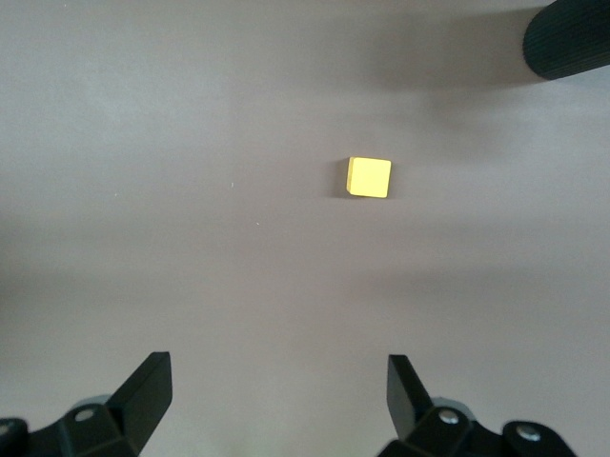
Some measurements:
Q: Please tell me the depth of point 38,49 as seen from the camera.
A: 49.9 centimeters
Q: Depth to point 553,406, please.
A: 62.0 centimeters
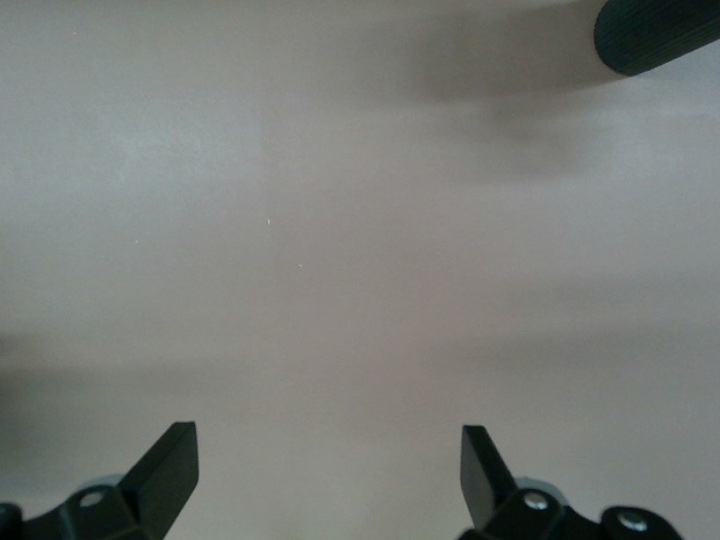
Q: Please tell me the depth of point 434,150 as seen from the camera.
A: 55.2 centimeters
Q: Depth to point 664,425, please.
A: 60.0 centimeters
